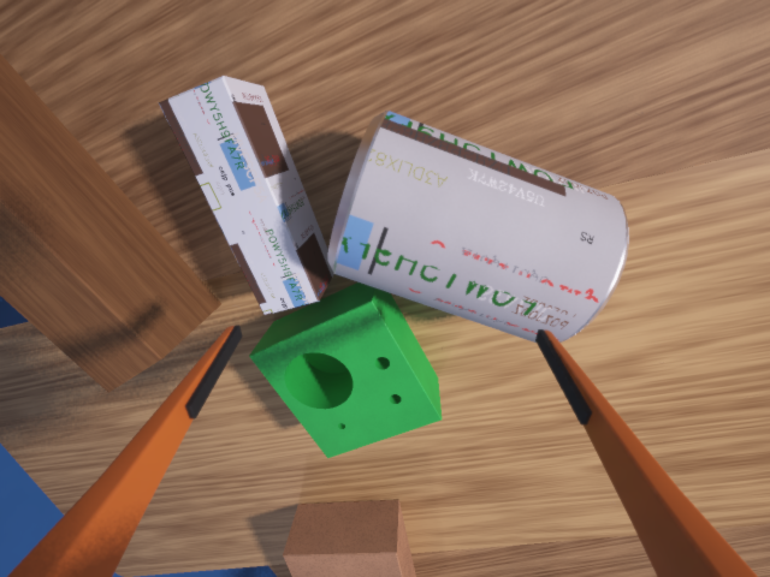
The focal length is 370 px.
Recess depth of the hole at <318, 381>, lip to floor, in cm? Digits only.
3.4
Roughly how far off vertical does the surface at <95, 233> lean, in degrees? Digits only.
0
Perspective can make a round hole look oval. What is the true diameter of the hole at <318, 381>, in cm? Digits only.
3.9
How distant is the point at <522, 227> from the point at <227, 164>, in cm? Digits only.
12.4
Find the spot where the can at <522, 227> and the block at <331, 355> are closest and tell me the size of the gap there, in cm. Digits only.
1.0
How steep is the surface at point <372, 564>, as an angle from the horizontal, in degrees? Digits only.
0
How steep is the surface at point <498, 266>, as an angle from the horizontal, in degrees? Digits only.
1
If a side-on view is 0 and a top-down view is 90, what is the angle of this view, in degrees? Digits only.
66
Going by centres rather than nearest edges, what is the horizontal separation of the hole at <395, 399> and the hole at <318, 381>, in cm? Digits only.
4.5
